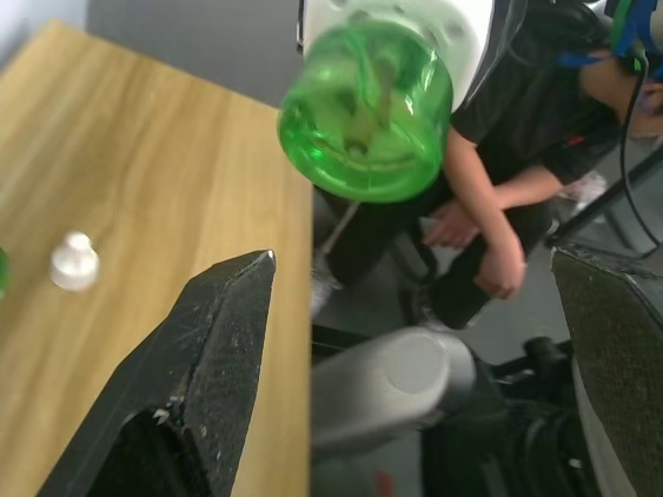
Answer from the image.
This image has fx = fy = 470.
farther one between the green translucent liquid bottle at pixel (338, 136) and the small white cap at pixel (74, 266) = the small white cap
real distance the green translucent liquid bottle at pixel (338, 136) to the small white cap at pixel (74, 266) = 284 mm
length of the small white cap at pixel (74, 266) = 40 mm
